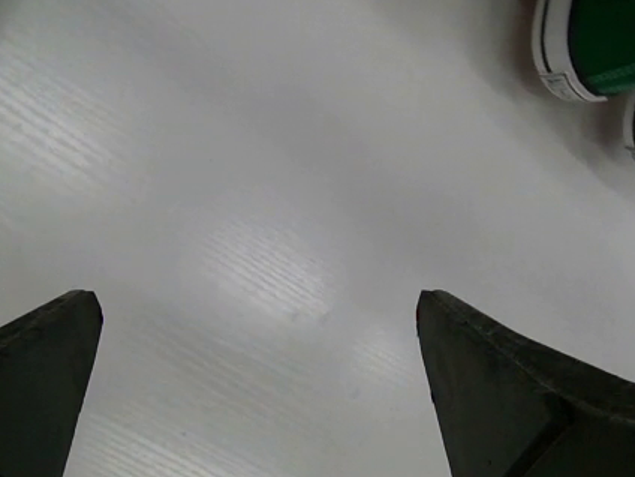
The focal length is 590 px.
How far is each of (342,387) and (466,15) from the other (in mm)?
235

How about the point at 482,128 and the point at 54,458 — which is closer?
the point at 54,458

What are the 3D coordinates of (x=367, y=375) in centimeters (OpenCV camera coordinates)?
(2.9, 8.0, 34.5)

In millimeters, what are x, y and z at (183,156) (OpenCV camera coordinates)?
(-67, -41, 291)

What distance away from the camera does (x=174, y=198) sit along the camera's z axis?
0.951 feet

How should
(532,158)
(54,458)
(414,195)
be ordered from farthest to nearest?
1. (532,158)
2. (414,195)
3. (54,458)

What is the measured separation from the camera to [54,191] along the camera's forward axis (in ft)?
0.870

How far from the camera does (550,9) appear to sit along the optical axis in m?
0.334

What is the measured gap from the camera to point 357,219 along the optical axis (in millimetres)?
336

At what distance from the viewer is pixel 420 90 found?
0.351m

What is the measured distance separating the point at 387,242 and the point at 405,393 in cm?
9.3

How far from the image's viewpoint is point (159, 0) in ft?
0.925

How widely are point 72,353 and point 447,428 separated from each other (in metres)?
0.086

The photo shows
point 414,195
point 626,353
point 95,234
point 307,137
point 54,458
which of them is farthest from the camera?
point 626,353

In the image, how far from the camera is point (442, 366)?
13.5 cm

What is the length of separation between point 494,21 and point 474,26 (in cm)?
1.7

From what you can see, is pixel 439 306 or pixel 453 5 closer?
pixel 439 306

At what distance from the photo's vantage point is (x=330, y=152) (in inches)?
12.86

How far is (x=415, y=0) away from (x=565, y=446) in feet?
1.041

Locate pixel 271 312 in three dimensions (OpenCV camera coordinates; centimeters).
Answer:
(-2.5, 4.0, 31.6)

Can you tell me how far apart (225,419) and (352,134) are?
17.0 cm

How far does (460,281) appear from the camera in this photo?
371 millimetres

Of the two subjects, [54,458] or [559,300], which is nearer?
[54,458]
